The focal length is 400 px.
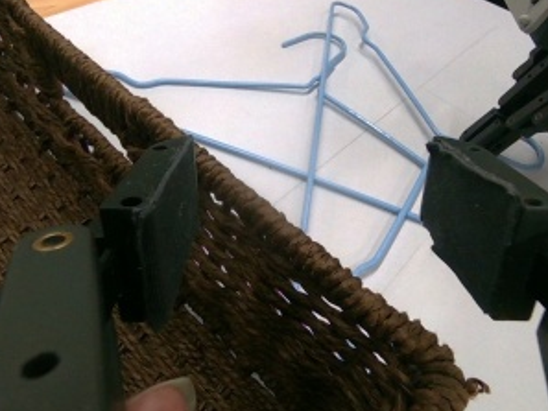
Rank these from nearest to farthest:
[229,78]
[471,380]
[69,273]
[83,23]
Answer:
1. [69,273]
2. [471,380]
3. [229,78]
4. [83,23]

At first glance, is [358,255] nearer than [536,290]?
No

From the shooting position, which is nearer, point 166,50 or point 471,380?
point 471,380

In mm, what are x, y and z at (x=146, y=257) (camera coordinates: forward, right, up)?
(80, -25, -10)

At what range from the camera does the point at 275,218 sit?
0.412ft

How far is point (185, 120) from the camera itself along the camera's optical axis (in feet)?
1.041

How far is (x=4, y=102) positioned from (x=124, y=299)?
293mm

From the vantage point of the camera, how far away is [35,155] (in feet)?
0.900

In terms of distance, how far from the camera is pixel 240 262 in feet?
0.498

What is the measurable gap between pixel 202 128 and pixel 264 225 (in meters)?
0.207

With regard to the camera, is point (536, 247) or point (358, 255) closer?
point (536, 247)

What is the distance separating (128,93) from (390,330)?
13.2 centimetres

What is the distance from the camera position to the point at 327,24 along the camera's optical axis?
1.417ft

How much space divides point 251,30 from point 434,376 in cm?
38.5

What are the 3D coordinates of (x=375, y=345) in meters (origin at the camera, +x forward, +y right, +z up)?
(0.116, 0.030, -0.041)

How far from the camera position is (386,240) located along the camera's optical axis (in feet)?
0.874

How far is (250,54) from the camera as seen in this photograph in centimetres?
38.1

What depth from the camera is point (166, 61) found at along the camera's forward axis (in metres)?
0.360

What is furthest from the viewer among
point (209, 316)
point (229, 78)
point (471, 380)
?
point (229, 78)

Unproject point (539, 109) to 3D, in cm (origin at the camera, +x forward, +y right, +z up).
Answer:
(26.4, 18.1, 6.5)

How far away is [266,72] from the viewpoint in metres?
0.366

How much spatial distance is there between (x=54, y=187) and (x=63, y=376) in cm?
24.3

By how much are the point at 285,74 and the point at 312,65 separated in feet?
0.111
